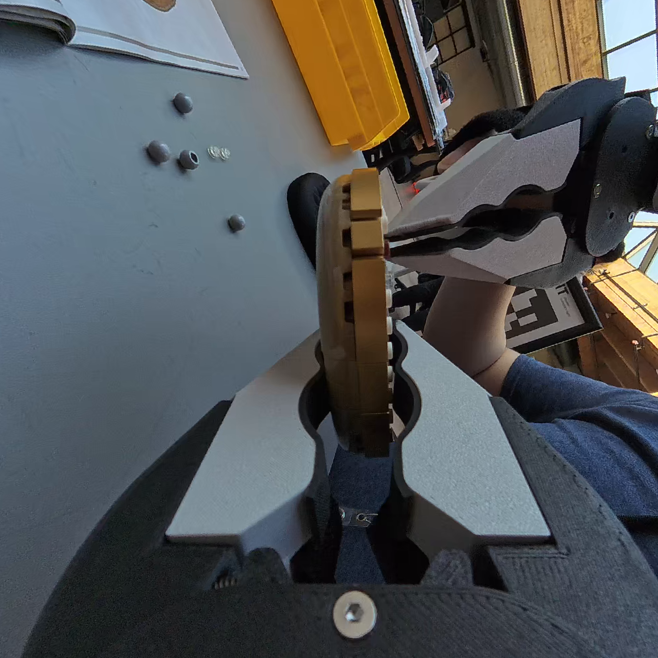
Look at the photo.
### Given the point at <59, 283> and the round gold Lego build located at <366, 301>, return the one farther from the camera.
A) the round gold Lego build located at <366, 301> B) the point at <59, 283>
B

### How far away from the viewer does the point at <607, 95> sit?
A) 30.0 inches B) 65.3 inches C) 13.8 inches D) 6.3 inches
D

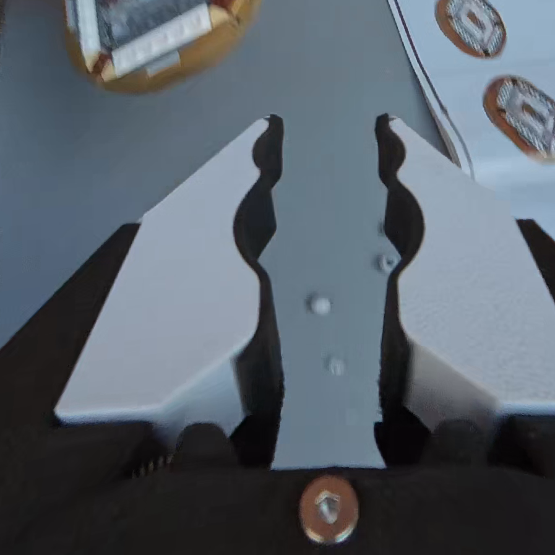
### Given the point at <205, 61> and the point at <179, 490>, return the one farther from the camera.
A) the point at <205, 61> B) the point at <179, 490>
A

### How far away from the viewer does the point at <110, 471> sit?
A) 1.4 inches B) 0.7 inches C) 2.6 inches D) 5.0 inches
C

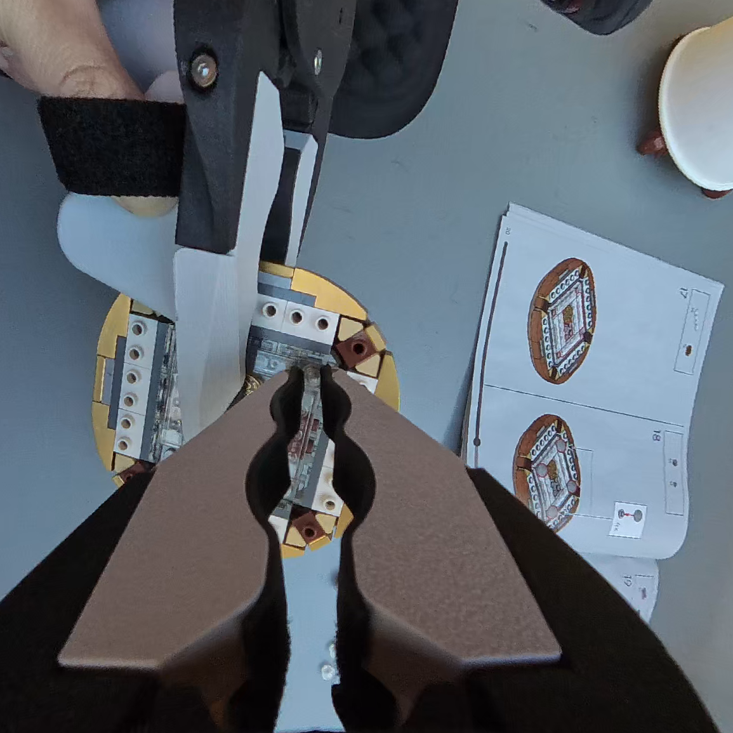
### Given the point at <725, 657> and the point at <561, 620>, return the one farther from the camera.
A) the point at <561, 620> B) the point at <725, 657>
B

### How far away from the viewer does the open instruction booklet located at <586, 389> sit?
A) 13.1 inches B) 6.2 inches
A

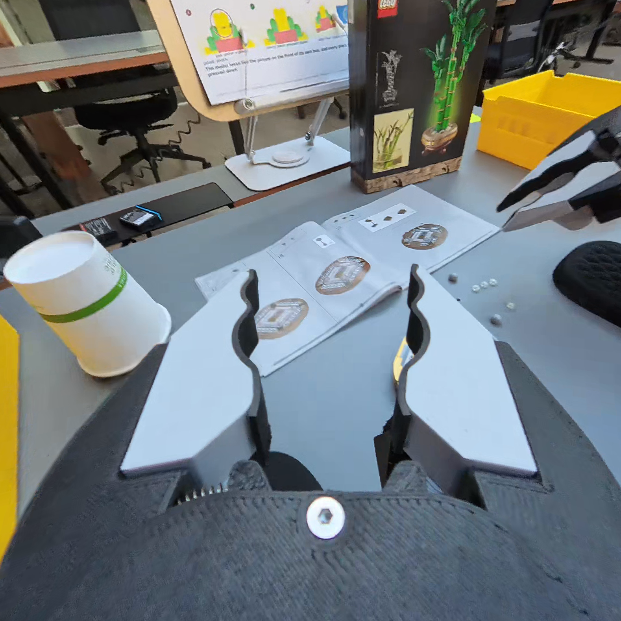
### Given the white stand located at <289, 160> and the point at <137, 75>, return the one farther from the camera.
A) the white stand located at <289, 160> B) the point at <137, 75>
B

### How far away from the viewer does the point at <363, 250> sit?
A) 3.5 inches B) 7.6 inches C) 35.6 inches D) 16.4 inches
D

